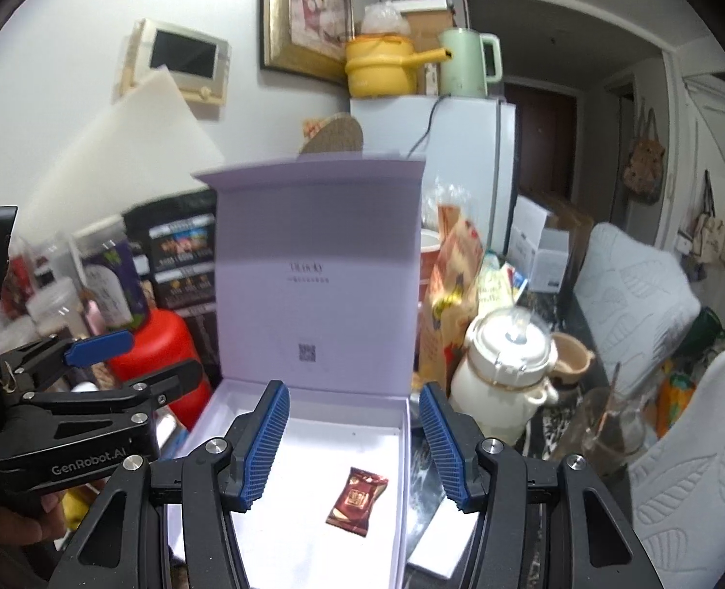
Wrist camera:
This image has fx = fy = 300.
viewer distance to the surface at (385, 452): 30 cm
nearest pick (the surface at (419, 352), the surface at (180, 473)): the surface at (180, 473)
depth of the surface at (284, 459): 29 cm
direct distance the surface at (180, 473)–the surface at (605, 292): 74 cm
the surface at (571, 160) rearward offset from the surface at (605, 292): 211 cm
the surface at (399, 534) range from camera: 19 cm
